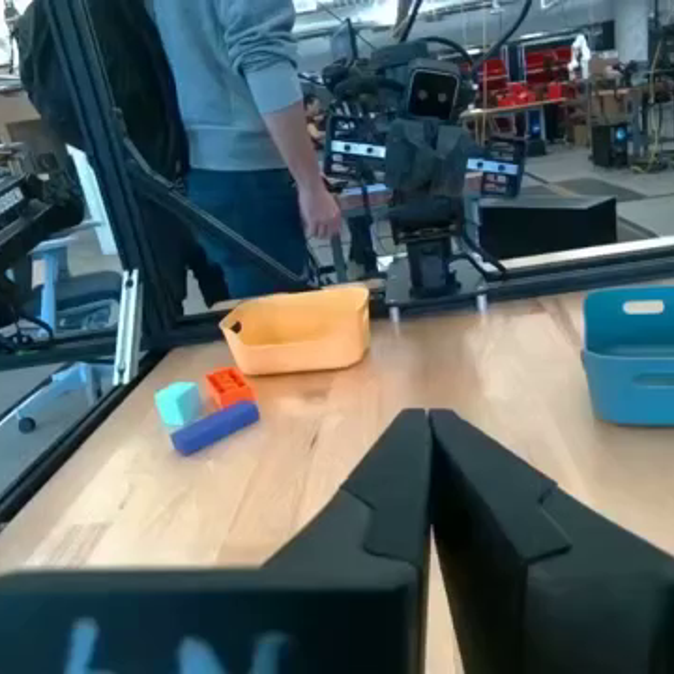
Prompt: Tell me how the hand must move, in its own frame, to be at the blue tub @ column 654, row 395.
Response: Move 7.2 inches right, 5.2 inches down and 11.1 inches forward.

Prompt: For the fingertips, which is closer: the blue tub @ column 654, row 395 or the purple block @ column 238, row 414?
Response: I'd say the blue tub.

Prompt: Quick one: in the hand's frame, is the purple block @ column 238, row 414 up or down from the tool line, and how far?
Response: Move 7.9 inches down.

